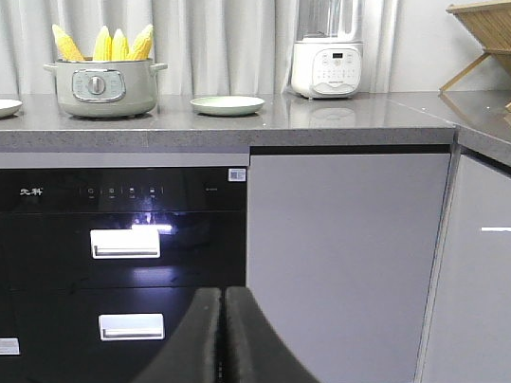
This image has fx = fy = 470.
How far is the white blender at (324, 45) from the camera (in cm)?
141.0
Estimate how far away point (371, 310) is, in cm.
122.4
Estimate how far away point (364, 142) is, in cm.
105.5
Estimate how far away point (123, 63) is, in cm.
110.1
